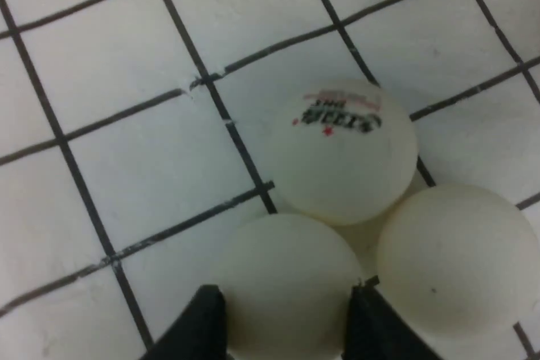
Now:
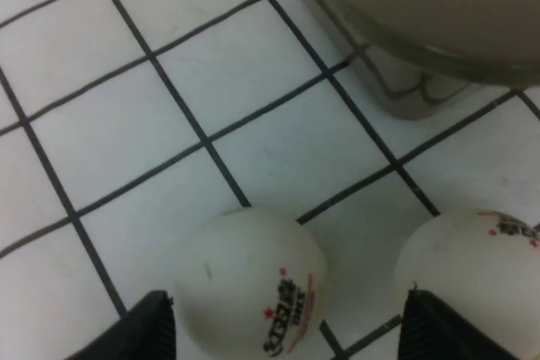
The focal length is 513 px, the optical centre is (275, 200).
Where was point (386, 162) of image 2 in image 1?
[329, 22]
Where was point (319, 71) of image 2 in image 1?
out of view
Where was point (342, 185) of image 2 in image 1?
[284, 38]
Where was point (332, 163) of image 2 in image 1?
[278, 16]
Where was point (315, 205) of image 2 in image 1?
[257, 52]
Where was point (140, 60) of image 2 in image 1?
out of view
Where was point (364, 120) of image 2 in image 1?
out of view
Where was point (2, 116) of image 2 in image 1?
out of view
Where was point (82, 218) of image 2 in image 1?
[24, 35]
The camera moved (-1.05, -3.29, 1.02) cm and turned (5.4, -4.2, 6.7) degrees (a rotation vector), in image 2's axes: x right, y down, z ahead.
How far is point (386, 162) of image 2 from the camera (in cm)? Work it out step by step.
In image 1: (329, 22)
Lens distortion: small
Without the rotation = (329, 22) rotated by (-5.4, 4.2, -6.7) degrees = (347, 66)
Shift in y = 66 - 162 = -96 px
Pixels from centre = 66 - 200 = -134 px
Depth = (focal length · move down - pixels from centre · move ahead) / shift = (513 · (-3.29) - (-134) · 1.02) / (-96) = (-1687.77 - (-136.68)) / (-96) = -1551.09 / (-96) = 16.2 cm
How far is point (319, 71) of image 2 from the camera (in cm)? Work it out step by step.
In image 1: out of view, so can't triangulate
Depth by eye ≈ 17.4 cm
